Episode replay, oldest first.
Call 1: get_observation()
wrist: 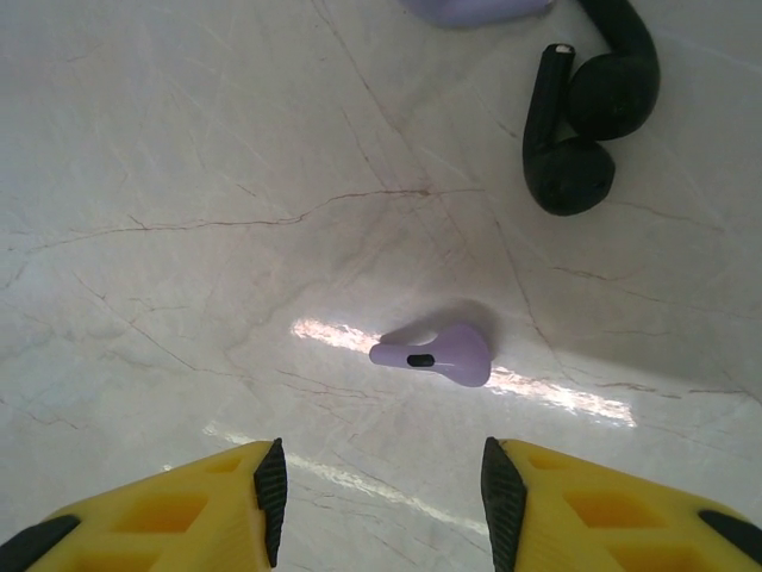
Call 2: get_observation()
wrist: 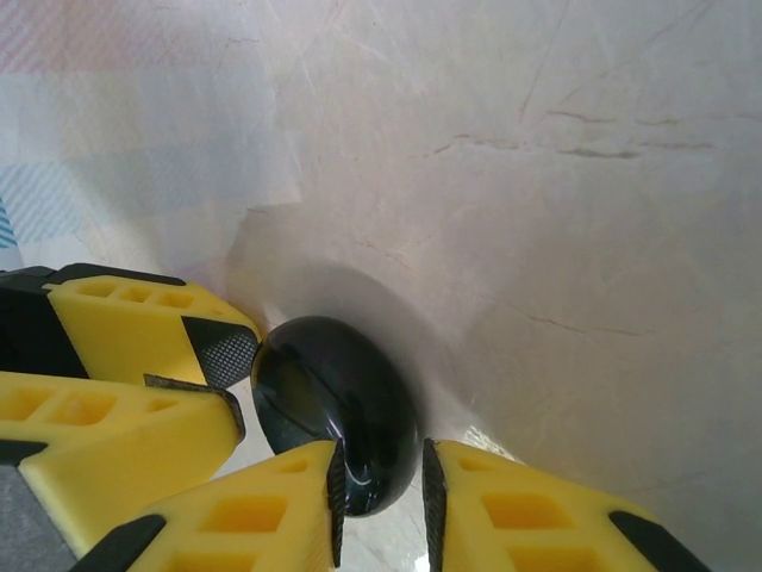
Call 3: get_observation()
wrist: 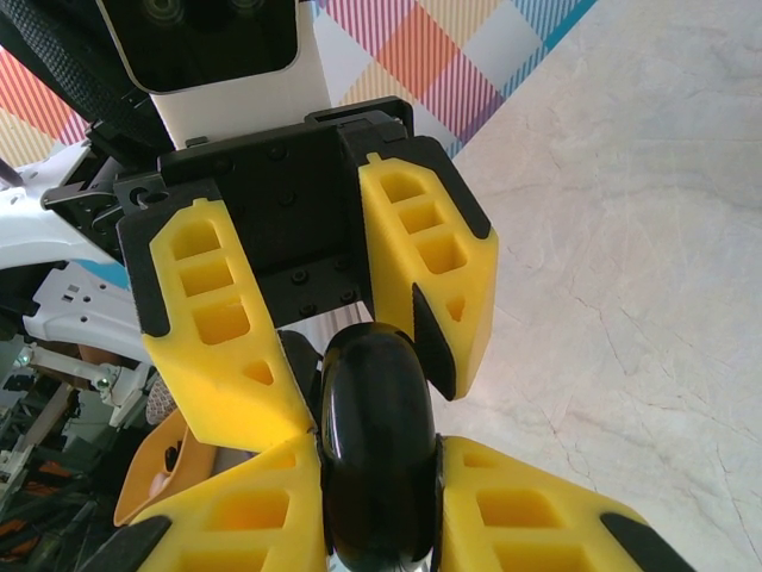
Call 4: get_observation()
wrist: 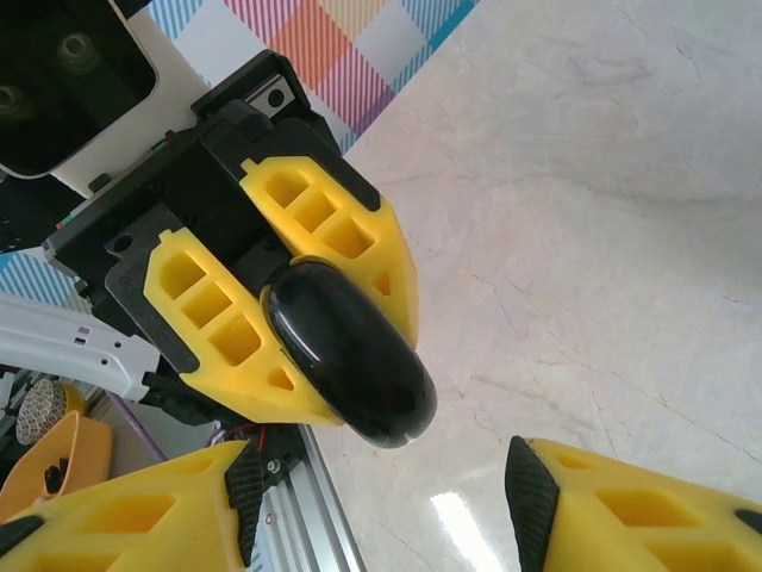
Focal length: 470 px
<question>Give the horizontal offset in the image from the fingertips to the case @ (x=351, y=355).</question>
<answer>left by 0.007 m</answer>
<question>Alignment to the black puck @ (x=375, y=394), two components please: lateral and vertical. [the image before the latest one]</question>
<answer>left by 0.001 m / up by 0.022 m</answer>
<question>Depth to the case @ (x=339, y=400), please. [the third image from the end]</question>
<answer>0.096 m</answer>
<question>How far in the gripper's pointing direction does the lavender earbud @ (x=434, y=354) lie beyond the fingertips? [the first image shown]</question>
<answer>0.026 m</answer>
